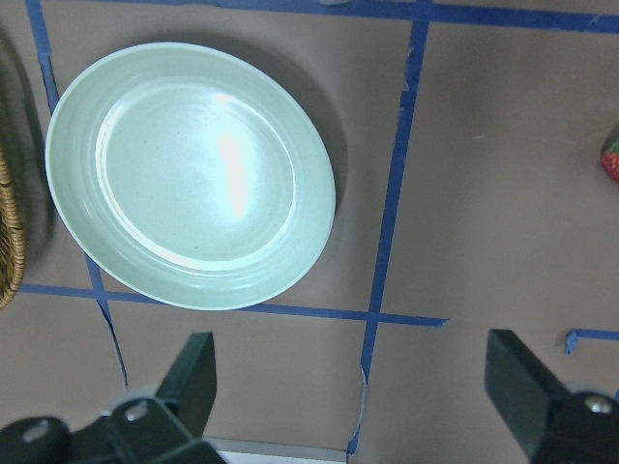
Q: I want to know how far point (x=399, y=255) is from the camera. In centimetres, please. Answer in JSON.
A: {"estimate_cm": 35}
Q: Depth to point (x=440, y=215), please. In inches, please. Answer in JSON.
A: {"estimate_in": 13}
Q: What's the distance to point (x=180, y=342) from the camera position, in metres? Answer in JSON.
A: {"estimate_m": 0.41}
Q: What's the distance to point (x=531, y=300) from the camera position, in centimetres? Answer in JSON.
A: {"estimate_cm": 36}
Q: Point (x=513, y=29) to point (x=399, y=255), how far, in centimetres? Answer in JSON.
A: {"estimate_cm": 17}
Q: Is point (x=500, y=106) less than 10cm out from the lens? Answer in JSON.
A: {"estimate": false}
